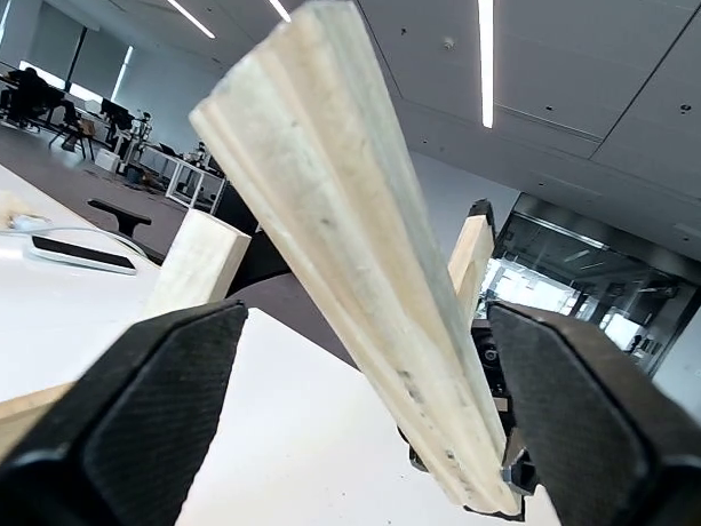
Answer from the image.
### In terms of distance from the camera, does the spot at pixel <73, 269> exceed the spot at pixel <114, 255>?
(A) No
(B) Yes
A

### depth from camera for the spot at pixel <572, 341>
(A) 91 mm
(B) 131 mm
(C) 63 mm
C

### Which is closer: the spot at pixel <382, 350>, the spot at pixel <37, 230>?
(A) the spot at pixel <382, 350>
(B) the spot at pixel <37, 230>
A

